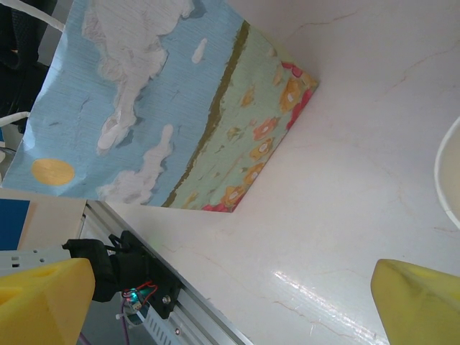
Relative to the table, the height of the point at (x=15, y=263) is 8.4 inches.
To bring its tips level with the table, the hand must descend 9.4 inches.
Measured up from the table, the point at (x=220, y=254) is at 0.0 inches.
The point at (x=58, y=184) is 9.2 inches above the table.
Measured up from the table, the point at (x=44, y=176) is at 9.7 inches.
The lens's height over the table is 12.4 inches.
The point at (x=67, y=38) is 10.5 inches above the table.
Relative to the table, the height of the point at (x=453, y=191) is 5.6 inches.
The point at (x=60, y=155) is 9.6 inches above the table.
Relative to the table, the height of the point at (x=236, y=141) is 3.3 inches.
